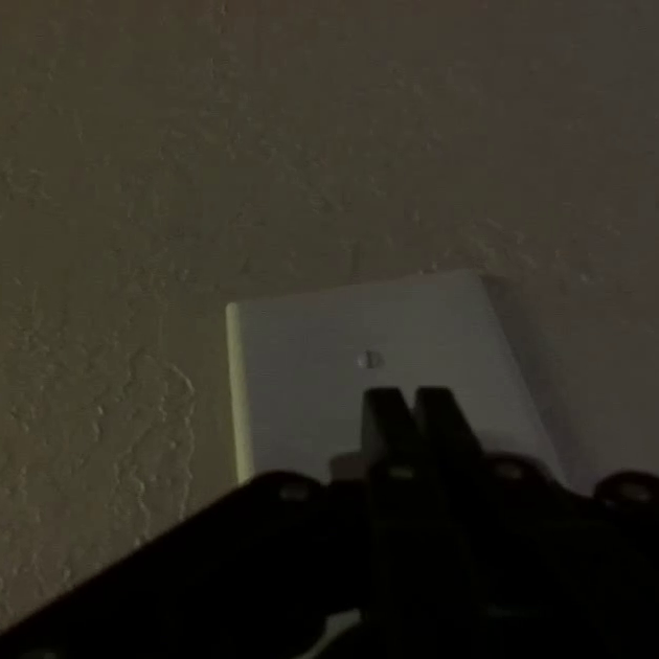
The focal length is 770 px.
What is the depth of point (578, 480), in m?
0.195
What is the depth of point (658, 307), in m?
0.229
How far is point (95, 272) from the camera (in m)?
0.267
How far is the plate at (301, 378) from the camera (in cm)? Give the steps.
Physical size ≈ 8.2 cm
Edge pixels: (232, 394), (521, 373)
Apparent size = √((521 − 232)² + (394 − 373)²) = 290 px
Depth = focal length × physical size ÷ apparent size = 770 × 8.2 ÷ 290 = 21.8 cm
